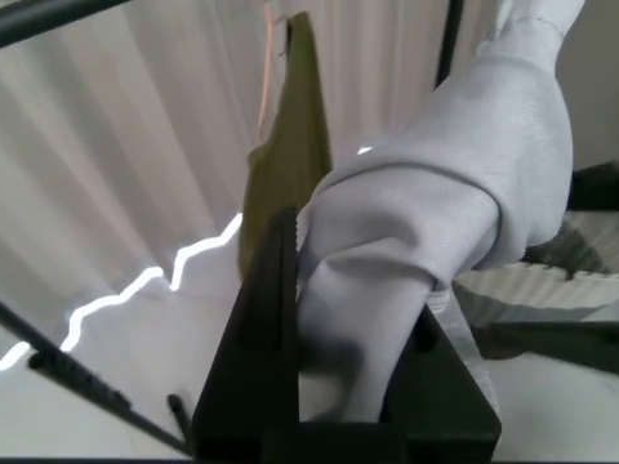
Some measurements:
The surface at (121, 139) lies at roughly 113.6 cm from the camera.
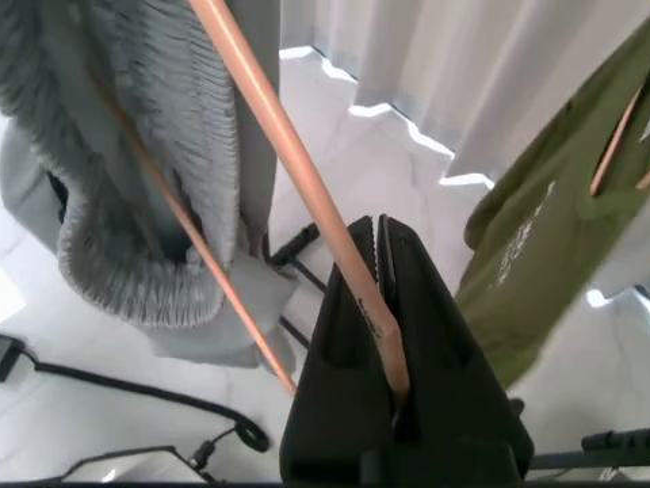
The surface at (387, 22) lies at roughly 126.0 cm from the camera.
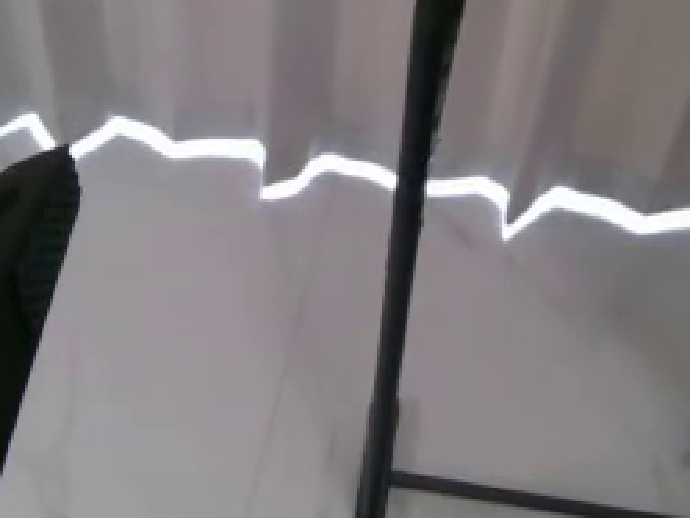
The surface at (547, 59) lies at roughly 140.4 cm from the camera.
